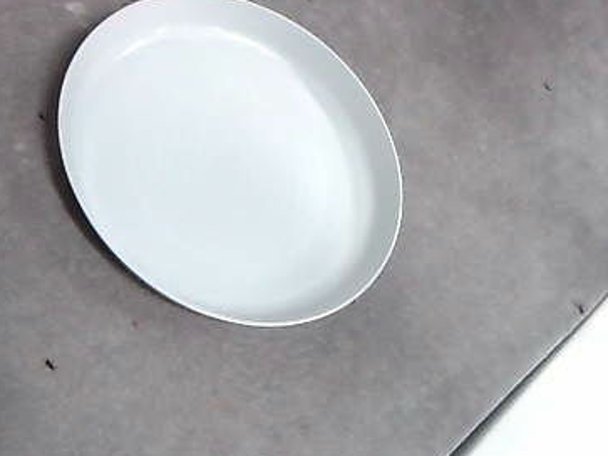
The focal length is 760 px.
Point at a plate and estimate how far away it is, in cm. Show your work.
Position in the image: (228, 151)
Edges: (89, 34), (371, 285)
Apparent size = sqrt((371 - 89)^2 + (285 - 34)^2) = 378 px
Real size ≈ 18.9 cm
Depth = focal length * real size / apparent size = 760 * 18.9 / 378 = 38.0 cm
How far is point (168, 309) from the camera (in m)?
0.360
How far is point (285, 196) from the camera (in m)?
0.405
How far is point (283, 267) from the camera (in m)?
0.390
